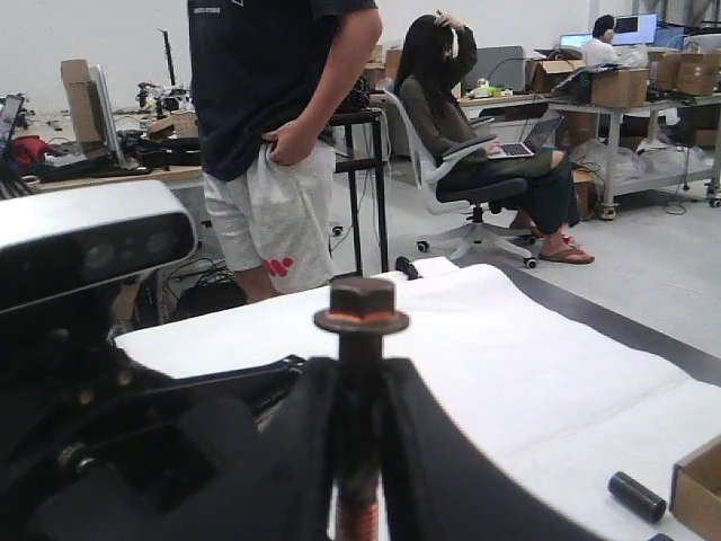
(1) which is nearer, the surface at (227, 318) or the copper bolt seen at (362, 311)
Solution: copper bolt seen at (362, 311)
(2) The surface at (660, 451) from the copper bolt seen at (362, 311), distance? (in centimetres) Just the number.
Solution: 42.8
(3) Camera distance of the surface at (162, 437)? (in centimetres) Just the number.
Solution: 18.2
